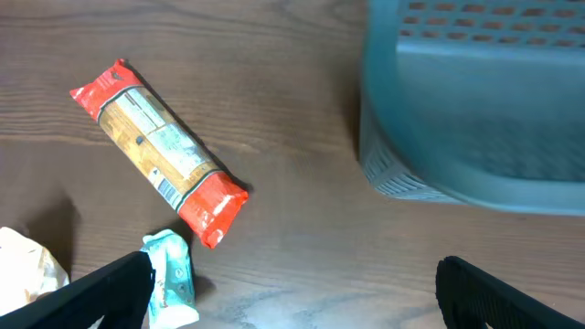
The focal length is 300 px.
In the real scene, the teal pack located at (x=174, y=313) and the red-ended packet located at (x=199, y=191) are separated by 14.1 cm, point to point.
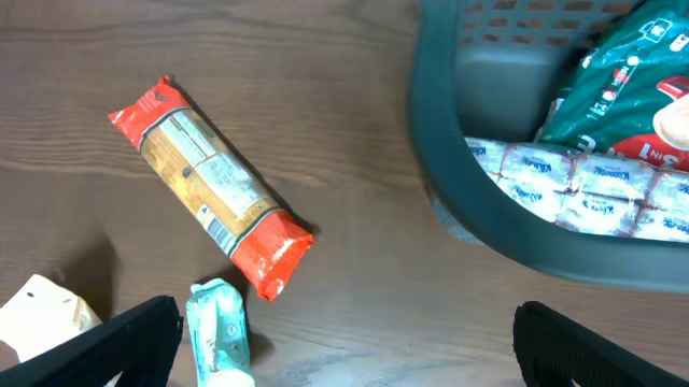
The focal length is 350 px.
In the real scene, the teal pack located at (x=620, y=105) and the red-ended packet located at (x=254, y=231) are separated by 36.5 cm, point to point.
